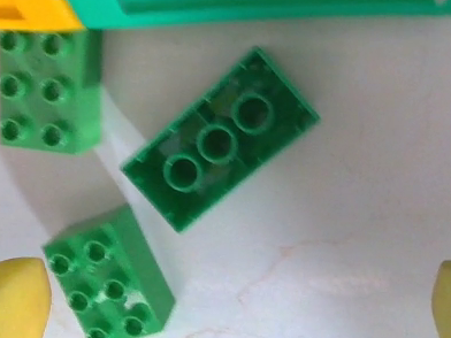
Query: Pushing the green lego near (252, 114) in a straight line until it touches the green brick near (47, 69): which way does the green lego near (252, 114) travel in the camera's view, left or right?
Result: left
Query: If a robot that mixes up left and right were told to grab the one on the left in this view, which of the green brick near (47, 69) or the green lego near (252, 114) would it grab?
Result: the green lego
